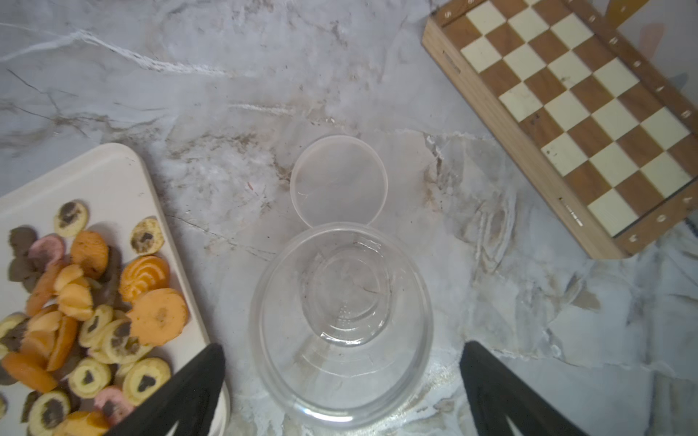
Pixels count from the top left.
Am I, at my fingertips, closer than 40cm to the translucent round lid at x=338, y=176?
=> Yep
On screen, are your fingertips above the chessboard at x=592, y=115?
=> Nope
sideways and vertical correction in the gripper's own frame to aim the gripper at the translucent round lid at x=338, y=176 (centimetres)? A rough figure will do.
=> Left 1cm, up 2cm
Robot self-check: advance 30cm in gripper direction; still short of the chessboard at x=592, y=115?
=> Nope
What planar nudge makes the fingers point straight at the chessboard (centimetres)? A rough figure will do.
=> Right 19cm, up 7cm
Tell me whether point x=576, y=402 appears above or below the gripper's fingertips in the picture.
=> Below
